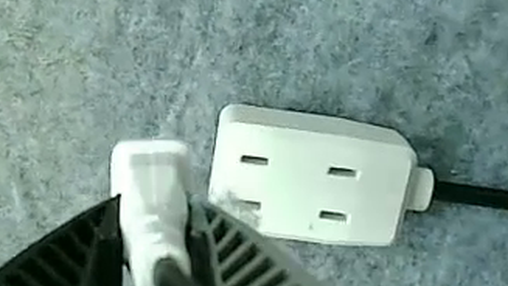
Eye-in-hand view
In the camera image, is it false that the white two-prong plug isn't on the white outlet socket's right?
no

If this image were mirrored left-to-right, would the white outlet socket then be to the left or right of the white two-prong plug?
left

